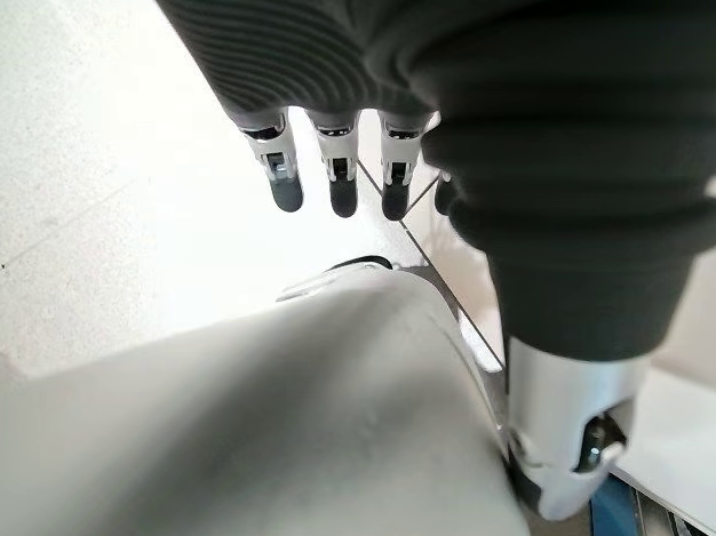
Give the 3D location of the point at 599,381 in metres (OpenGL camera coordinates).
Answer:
(0.043, -0.020, -0.063)

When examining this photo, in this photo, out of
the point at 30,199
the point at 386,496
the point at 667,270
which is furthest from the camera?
the point at 30,199

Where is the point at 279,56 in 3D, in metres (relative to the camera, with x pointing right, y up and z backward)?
(-0.016, 0.044, -0.078)

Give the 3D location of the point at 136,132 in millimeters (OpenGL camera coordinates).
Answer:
(-340, 208, -574)

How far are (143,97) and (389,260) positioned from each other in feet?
1.493

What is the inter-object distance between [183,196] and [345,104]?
0.554 metres

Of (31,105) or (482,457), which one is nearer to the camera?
(482,457)

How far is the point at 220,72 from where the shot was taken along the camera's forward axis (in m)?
0.088

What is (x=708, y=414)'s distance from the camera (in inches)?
10.18

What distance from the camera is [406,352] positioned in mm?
115

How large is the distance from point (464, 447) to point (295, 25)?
0.101 meters

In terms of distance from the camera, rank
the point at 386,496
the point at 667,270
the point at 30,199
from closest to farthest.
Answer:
the point at 667,270
the point at 386,496
the point at 30,199

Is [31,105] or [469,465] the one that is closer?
[469,465]

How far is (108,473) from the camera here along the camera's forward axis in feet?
0.267

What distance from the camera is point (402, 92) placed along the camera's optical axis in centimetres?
9.3

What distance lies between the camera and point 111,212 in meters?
0.568

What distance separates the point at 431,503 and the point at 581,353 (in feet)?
0.151

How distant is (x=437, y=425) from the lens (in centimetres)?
9.3

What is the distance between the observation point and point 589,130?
47mm

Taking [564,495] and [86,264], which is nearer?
[564,495]

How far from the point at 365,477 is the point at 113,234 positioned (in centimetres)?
62.6

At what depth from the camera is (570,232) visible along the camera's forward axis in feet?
0.174

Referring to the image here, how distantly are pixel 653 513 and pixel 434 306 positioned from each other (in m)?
0.436
